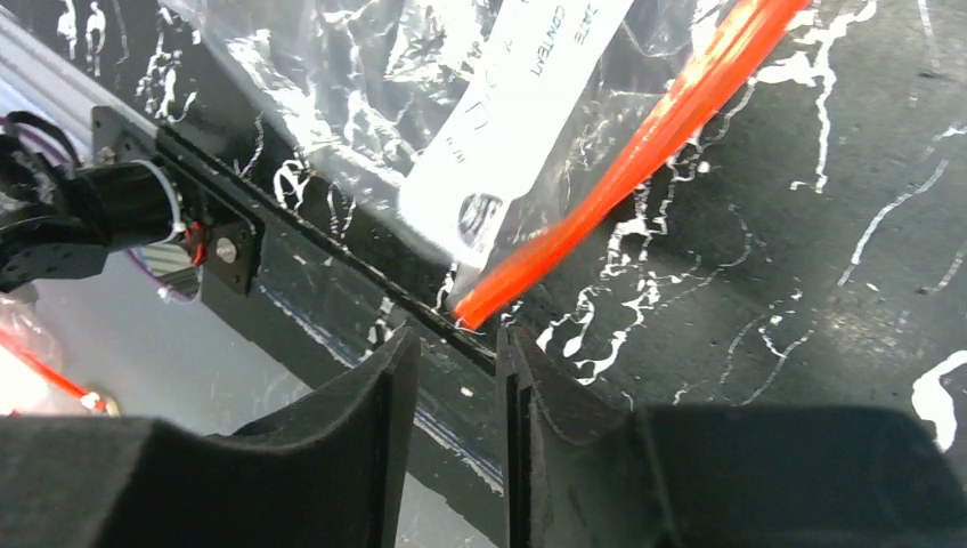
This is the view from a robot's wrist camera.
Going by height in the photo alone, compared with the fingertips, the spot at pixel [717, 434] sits lower.
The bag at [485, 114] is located 9.5 centimeters from the end effector's fingertips.
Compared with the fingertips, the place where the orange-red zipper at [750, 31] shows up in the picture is higher.
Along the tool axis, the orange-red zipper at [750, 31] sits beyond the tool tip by 8.6 centimeters.
